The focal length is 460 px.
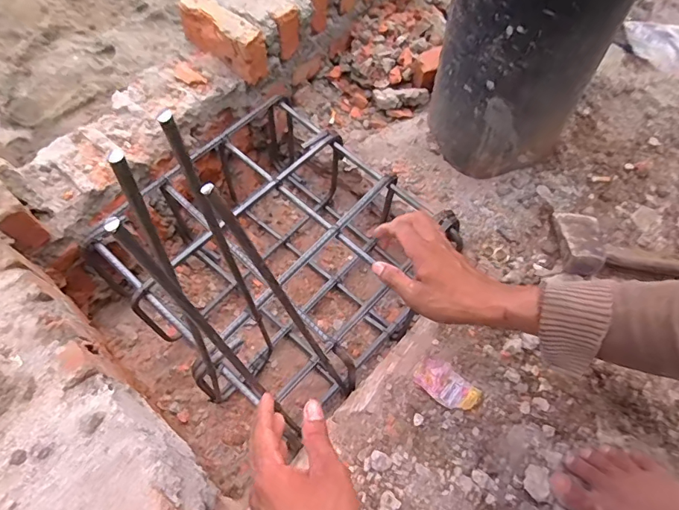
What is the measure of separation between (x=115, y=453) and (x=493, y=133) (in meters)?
0.601

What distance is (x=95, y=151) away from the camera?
26.47 inches

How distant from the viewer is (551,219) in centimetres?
70.0

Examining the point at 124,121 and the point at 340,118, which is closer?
the point at 124,121

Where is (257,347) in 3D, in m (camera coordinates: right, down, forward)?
(-0.135, 0.151, 0.755)

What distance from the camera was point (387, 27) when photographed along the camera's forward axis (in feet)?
2.848

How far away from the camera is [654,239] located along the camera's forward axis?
0.681 m

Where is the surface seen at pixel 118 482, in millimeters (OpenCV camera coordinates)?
(-190, 195, 389)

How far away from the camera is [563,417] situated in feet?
1.889

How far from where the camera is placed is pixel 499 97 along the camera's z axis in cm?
61.7

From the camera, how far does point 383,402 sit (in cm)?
61.1

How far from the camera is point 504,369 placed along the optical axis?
620mm

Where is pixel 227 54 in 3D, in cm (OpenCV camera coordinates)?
(-17.4, -31.0, 71.9)

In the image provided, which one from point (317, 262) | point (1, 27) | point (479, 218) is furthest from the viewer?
point (1, 27)

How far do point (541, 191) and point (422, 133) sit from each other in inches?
8.18

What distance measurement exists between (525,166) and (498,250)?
0.451 ft

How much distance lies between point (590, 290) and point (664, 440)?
262 millimetres

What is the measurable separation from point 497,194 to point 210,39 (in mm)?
507

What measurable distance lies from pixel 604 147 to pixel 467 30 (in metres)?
0.343

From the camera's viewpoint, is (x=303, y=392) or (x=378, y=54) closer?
(x=303, y=392)

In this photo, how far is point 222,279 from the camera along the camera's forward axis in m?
0.809

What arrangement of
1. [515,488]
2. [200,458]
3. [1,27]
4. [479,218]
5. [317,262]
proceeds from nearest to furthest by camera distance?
[515,488] < [200,458] < [479,218] < [317,262] < [1,27]

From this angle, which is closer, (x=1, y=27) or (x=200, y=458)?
(x=200, y=458)
